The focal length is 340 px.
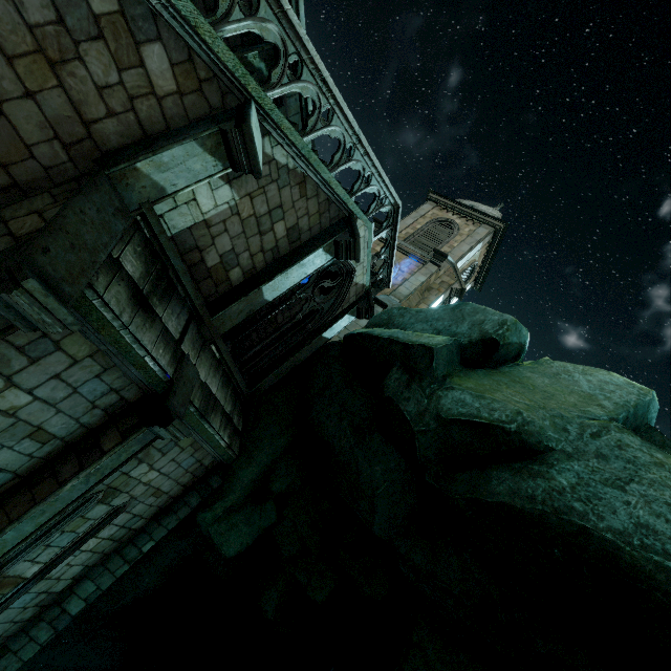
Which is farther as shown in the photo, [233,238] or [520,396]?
[233,238]

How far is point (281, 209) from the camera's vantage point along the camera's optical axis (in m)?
7.07

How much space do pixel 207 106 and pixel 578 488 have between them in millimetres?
7662

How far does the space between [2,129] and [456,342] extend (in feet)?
24.2

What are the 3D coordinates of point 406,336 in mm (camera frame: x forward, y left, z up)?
(7738, -1632, -12)

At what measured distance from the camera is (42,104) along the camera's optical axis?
3.76 metres

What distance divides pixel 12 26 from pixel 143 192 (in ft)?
5.82

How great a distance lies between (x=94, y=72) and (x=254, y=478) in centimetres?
863

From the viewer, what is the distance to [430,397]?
6523 mm

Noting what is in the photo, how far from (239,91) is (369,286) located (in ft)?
23.6

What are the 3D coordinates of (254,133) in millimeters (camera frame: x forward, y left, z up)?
(4848, 1174, 2916)

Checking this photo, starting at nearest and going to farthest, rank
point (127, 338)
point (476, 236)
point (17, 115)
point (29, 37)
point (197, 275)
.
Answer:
1. point (29, 37)
2. point (17, 115)
3. point (127, 338)
4. point (197, 275)
5. point (476, 236)

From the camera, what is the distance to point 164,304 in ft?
17.9

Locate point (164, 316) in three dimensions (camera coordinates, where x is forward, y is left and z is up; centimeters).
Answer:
(548, 280, 32)

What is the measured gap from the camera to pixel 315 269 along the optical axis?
8375 mm

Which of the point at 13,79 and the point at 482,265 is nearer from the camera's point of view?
the point at 13,79

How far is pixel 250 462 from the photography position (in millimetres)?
9031

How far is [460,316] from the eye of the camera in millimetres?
7816

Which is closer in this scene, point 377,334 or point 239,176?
point 239,176

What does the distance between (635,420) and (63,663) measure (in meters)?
16.7

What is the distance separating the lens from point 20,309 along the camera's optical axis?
3145 millimetres

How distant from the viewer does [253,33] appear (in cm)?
713

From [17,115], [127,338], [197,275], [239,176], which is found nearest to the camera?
[17,115]
